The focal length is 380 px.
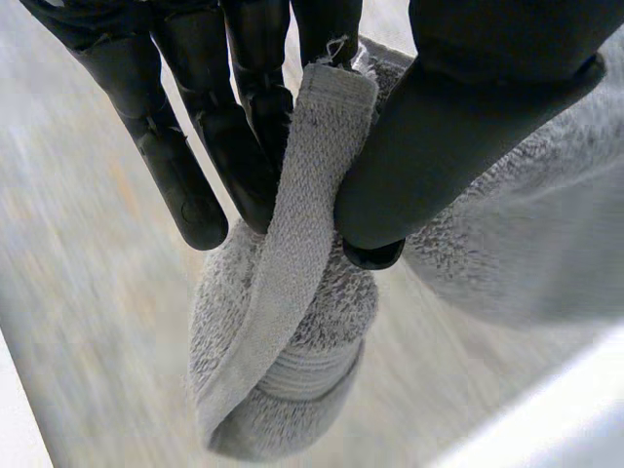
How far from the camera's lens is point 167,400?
527 mm

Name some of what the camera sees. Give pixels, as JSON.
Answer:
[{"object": "grey terry-cloth towel", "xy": [292, 321]}]

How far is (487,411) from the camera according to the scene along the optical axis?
59.0 centimetres

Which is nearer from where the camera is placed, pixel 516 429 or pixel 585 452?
pixel 585 452

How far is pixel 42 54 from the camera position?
631 mm

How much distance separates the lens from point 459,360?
0.604 metres

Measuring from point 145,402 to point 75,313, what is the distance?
16.0 cm

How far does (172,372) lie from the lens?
1.761ft

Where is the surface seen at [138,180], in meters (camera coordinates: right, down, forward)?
(-0.273, -0.089, 0.598)

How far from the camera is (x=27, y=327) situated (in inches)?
20.64

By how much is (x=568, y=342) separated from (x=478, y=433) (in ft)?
0.746

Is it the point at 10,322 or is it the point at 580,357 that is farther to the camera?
the point at 580,357

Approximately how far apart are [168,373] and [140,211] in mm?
246

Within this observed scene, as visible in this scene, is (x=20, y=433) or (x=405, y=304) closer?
(x=20, y=433)

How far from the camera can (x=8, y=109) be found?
59.9cm

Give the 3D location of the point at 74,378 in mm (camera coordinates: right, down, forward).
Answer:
(-325, 193, 517)

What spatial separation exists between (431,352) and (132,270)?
0.474 meters

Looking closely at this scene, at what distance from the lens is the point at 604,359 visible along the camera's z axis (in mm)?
580
